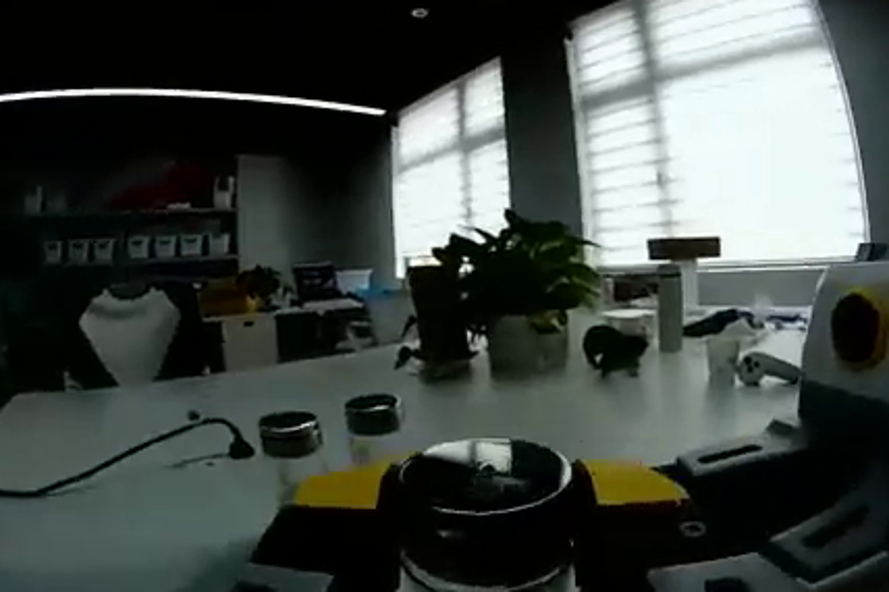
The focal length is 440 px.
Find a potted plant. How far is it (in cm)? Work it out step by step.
Pixel: (524, 275)
Edges: (502, 231), (563, 364)
Size in pixels = sqrt((563 - 502)**2 + (364 - 231)**2) = 146 px
True size ~ 33.0 cm
Depth = focal length * true size / size in pixels = 440 * 33.0 / 146 = 99.5 cm
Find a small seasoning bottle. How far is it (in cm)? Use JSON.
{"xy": [372, 412], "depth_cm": 36.4}
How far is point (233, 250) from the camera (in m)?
4.322
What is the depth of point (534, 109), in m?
2.922
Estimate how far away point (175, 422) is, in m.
0.587
